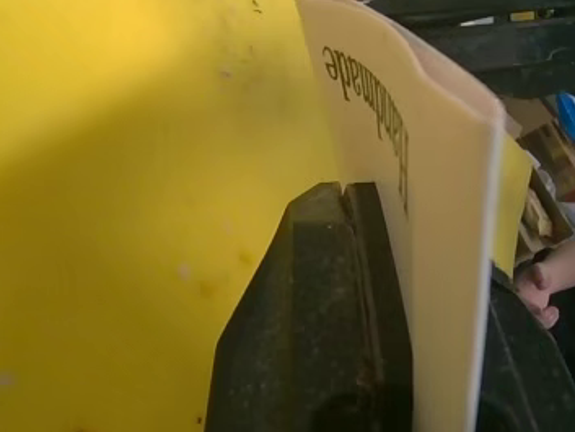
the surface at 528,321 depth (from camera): 65 mm
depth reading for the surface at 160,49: 174 mm
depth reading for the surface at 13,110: 129 mm
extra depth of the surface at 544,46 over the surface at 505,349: 58 mm
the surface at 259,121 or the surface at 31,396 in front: the surface at 31,396
